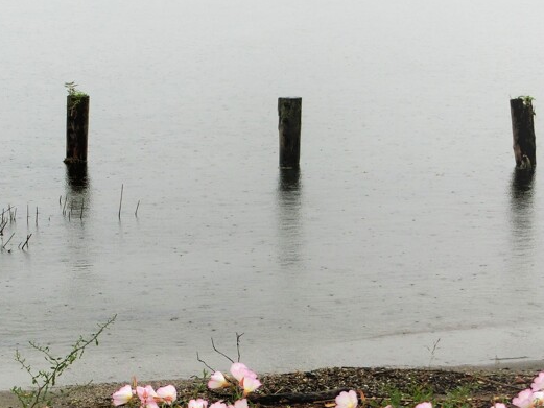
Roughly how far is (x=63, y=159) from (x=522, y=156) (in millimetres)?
8956

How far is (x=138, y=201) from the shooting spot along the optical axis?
59.6ft

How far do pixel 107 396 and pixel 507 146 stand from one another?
58.2 feet

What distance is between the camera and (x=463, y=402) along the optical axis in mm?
6379

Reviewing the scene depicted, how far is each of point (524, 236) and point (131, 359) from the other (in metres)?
8.08

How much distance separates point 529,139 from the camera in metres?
21.6

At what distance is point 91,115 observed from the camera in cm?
2801

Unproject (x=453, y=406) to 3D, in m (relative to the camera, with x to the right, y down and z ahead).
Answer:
(1.03, 1.15, 6.28)

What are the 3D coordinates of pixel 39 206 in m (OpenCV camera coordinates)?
(-3.74, 0.03, 17.39)

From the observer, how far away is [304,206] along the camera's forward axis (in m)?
18.4

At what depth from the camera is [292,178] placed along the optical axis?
67.0ft

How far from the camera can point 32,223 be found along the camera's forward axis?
636 inches

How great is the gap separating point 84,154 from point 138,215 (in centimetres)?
379

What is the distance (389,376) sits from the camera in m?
8.61

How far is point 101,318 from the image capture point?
11.5 meters

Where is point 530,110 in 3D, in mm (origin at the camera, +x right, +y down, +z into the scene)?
(4753, -1719, 20813)
